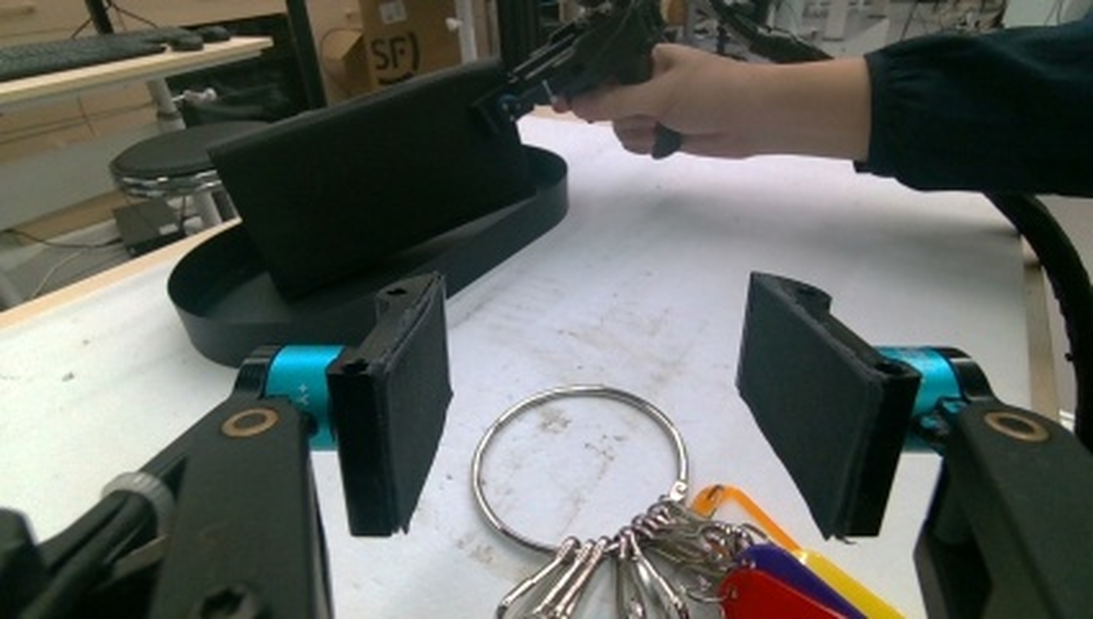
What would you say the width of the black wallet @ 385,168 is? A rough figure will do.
Side to side, the width of the black wallet @ 385,168 is about 10 centimetres.
